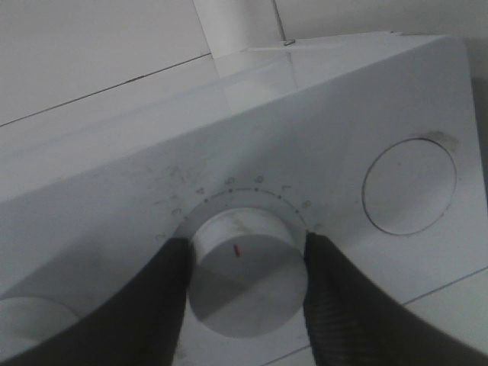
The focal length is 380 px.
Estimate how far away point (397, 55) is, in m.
0.12
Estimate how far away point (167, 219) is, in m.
0.12
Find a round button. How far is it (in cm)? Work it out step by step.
Position in the image: (409, 186)
Opposite edges: (409, 140), (409, 233)
Size in the image = 233 - 140 = 93 px
Actual size ~ 3.5 cm
Depth = focal length * actual size / size in the image = 380 * 3.5 / 93 = 14.3 cm
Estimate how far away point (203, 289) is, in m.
0.11
